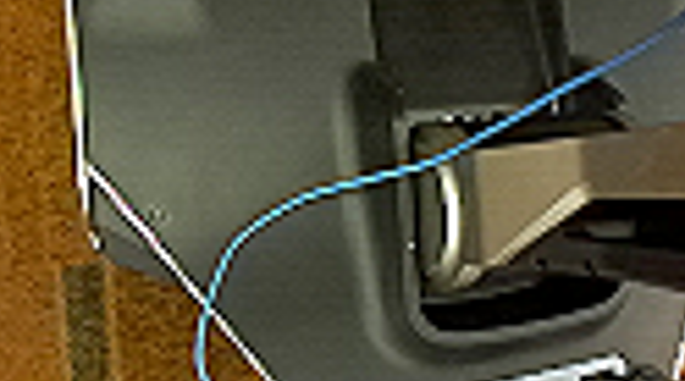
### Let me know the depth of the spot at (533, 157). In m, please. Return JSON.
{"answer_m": 0.276}

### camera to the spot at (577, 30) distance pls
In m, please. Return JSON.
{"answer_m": 0.467}

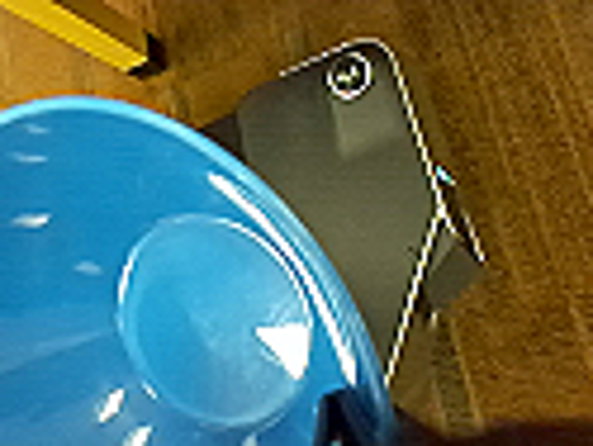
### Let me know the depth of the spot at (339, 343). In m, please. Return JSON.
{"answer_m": 0.120}

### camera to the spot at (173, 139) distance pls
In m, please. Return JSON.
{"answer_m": 0.143}

